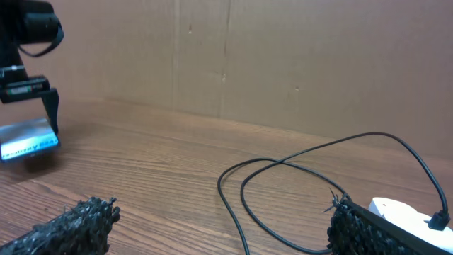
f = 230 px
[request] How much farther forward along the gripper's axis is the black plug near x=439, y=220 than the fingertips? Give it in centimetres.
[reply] Roughly 12.5 centimetres.
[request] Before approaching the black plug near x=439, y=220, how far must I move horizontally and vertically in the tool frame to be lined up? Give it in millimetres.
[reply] 249 millimetres to the right; 138 millimetres down.
